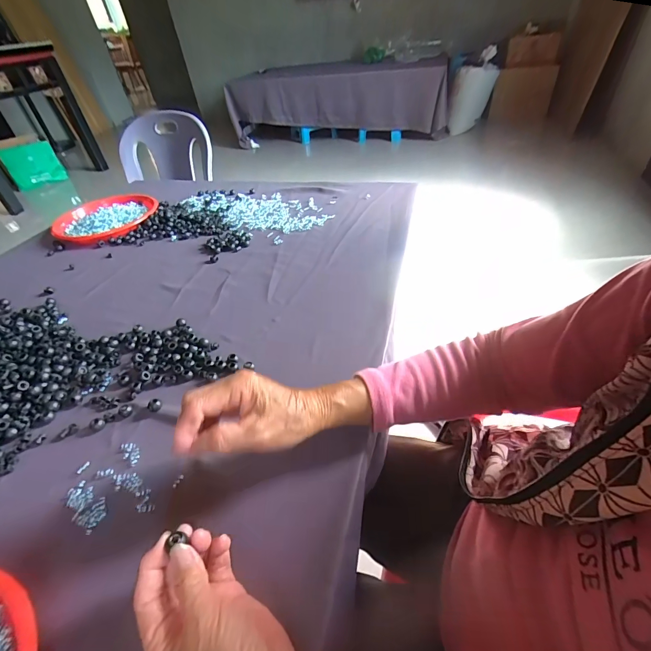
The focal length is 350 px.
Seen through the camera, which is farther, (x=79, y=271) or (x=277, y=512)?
(x=79, y=271)

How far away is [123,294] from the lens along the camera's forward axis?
2.029ft

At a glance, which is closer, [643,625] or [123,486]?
[643,625]

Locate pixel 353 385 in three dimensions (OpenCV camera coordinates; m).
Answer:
(0.028, 0.060, 0.348)

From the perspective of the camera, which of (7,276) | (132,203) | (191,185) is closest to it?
(7,276)

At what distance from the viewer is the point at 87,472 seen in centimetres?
37.6

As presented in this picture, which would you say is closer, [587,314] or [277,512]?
[587,314]

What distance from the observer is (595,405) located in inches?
11.21

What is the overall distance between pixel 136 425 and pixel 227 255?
37.9 cm

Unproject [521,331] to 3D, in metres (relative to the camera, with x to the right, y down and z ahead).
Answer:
(0.196, 0.006, 0.346)

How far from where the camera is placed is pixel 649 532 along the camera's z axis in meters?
0.20

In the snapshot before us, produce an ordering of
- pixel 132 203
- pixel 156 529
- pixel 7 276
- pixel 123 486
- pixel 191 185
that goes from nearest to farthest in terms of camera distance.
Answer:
pixel 156 529 < pixel 123 486 < pixel 7 276 < pixel 132 203 < pixel 191 185

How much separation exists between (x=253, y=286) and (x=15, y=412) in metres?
0.36

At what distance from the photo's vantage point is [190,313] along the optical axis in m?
0.57

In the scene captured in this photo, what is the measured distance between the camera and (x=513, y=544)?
0.28 meters

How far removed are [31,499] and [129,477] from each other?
9.8 centimetres

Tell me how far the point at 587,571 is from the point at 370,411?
0.19m

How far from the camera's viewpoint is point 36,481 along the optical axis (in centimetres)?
37.2

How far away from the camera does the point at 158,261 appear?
701 millimetres

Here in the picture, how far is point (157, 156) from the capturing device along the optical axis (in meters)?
1.19

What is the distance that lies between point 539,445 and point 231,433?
0.28 m

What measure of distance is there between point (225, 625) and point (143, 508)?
16.2cm

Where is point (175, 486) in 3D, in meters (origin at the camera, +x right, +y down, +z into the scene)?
(-0.153, 0.165, 0.355)
